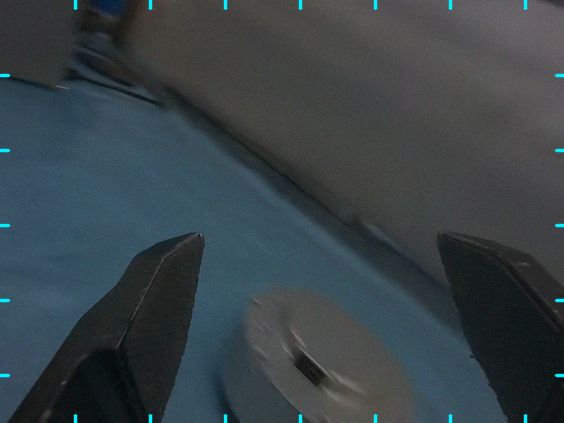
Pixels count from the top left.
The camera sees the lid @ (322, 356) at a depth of 6.0 in.
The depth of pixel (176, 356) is 3.2 in.
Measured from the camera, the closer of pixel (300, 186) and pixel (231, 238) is pixel (231, 238).
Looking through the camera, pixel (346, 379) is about 5.8 in away.
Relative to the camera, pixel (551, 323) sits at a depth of 2.4 in.
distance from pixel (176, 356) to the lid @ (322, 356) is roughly 3.4 in
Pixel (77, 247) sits 8.2 in from the camera.
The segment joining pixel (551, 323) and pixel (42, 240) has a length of 9.1 in.
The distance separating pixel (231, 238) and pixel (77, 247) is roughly 6.1 in.
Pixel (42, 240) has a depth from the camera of 7.7 in.
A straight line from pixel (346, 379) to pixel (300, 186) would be 22.1 in long.
